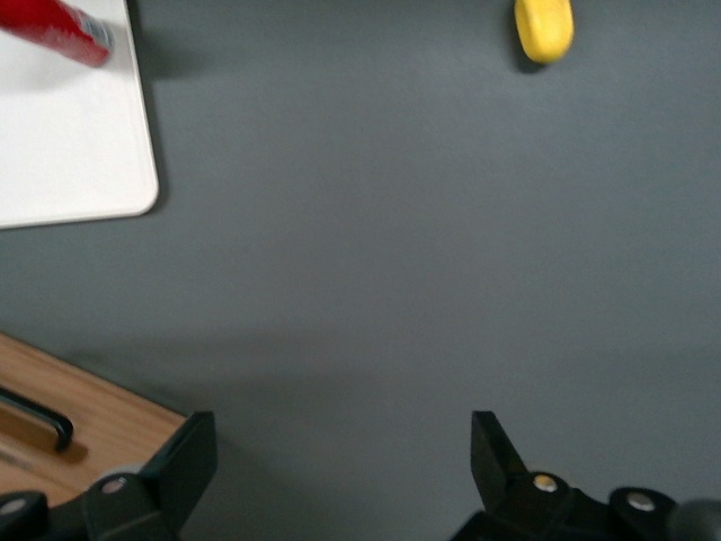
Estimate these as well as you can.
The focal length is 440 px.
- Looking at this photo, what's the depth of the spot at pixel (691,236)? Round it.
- It's roughly 20 inches from the lens.
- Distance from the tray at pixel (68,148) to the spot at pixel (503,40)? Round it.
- Best guess: 20 inches.
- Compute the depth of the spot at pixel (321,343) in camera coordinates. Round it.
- The depth is 21 inches.
